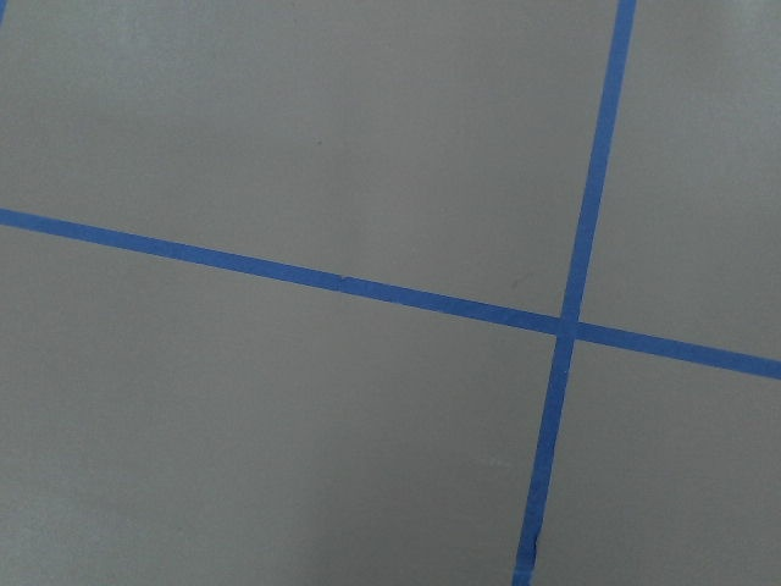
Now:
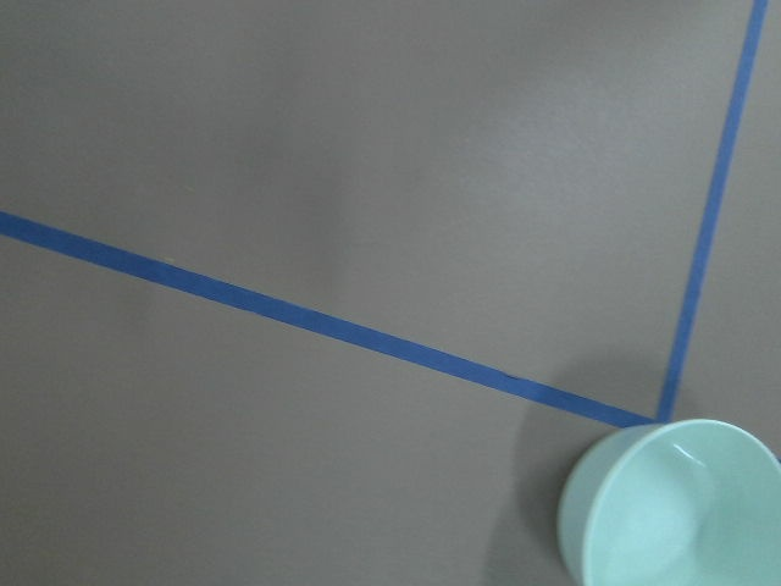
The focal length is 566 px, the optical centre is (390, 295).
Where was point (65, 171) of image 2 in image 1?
[691, 295]
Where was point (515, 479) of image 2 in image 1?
out of view
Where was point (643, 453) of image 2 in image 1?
out of view
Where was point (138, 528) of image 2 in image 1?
out of view
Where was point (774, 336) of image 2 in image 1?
out of view
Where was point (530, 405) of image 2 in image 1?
out of view
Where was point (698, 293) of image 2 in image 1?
out of view
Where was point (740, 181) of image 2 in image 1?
out of view
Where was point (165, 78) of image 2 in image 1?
[756, 203]
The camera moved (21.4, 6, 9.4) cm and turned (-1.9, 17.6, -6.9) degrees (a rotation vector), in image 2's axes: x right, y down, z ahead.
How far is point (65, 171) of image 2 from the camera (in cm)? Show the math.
Match in image 1: (691, 295)
Lens distortion: small
With the camera's turn undone = (691, 295) rotated by (1.9, -17.6, 6.9) degrees = (493, 300)
Disparity in x = 493 - 65 = 428 px
Pixels from centre = 493 - 390 = 103 px
Depth = (focal length * move right - pixels from centre * move ahead) / disparity = (566 * 21.4 - 103 * 9.4) / 428 = (12112.4 - 968.2) / 428 = 11144.2 / 428 = 26.0 cm
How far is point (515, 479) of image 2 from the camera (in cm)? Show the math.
Match in image 1: out of view, so can't triangulate
Depth by eye: about 29.9 cm
